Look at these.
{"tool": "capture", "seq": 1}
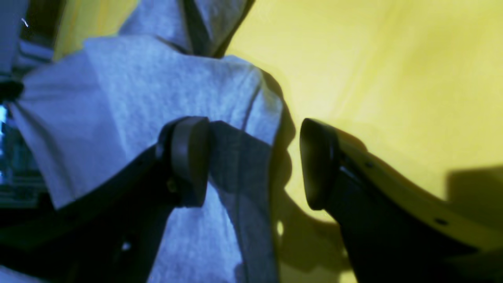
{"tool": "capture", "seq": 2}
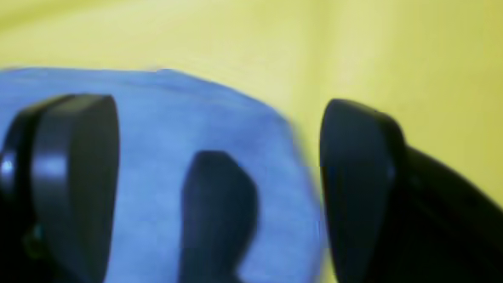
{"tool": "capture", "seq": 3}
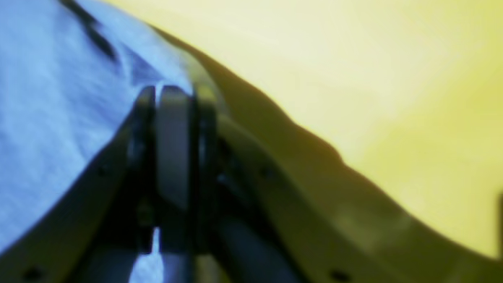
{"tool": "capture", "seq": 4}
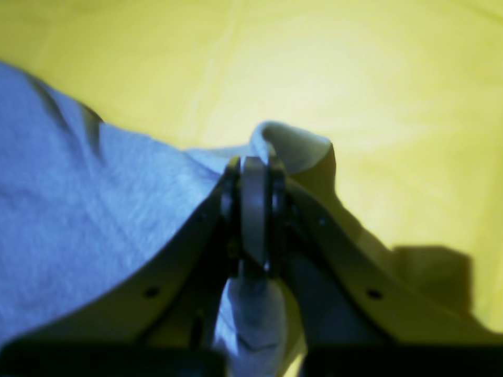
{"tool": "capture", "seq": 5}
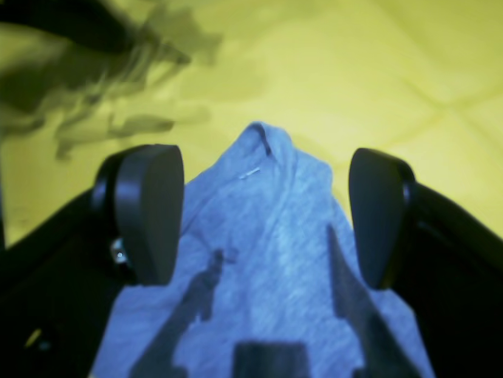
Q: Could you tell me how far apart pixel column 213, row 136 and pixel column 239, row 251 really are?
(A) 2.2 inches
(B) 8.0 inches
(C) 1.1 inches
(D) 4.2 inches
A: D
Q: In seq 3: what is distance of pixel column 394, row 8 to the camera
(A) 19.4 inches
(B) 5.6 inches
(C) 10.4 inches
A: B
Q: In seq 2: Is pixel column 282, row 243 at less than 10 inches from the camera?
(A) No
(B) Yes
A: B
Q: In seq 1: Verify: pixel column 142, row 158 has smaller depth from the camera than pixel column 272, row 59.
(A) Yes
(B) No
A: A
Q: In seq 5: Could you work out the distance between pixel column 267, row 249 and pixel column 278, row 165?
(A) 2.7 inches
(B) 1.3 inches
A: A
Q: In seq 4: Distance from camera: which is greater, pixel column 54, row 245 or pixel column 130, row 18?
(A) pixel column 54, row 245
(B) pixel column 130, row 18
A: B
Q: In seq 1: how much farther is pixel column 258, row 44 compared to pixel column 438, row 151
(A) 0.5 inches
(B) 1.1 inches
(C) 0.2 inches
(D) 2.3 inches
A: D
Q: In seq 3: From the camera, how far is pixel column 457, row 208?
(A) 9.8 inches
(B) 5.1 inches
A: B
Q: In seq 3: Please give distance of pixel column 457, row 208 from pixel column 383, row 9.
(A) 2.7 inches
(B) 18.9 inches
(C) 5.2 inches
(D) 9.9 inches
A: A
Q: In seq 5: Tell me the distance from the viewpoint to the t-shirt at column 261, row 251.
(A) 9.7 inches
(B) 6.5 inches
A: A
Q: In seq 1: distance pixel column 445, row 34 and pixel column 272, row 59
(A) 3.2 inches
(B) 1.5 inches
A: A
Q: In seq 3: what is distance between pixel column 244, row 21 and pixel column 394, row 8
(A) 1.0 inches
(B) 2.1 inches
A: B
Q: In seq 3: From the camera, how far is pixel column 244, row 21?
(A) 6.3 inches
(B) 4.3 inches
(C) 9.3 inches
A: A
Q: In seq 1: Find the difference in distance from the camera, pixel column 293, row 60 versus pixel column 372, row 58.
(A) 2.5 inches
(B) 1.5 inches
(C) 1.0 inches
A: C
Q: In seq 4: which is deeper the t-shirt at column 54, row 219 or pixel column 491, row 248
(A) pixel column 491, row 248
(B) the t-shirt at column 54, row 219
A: B
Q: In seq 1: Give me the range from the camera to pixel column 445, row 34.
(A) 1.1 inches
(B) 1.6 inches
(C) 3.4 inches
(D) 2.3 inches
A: C
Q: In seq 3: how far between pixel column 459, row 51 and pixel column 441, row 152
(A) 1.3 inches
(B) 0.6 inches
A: A
